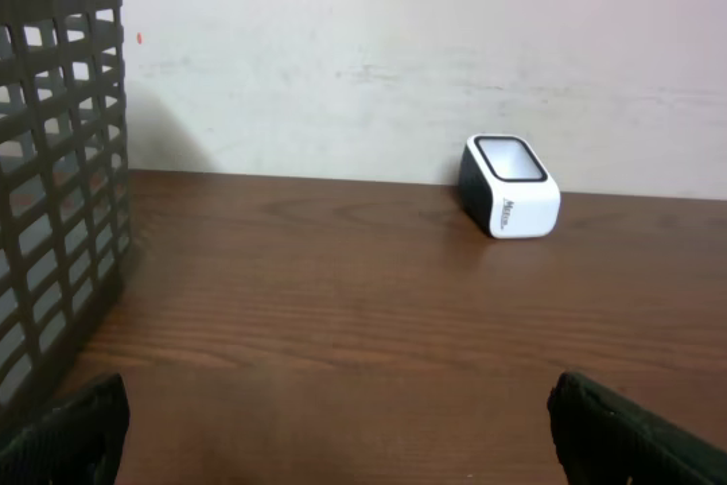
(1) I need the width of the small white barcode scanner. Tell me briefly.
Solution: Around 113mm across.
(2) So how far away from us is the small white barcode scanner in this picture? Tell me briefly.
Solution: Maybe 479mm.
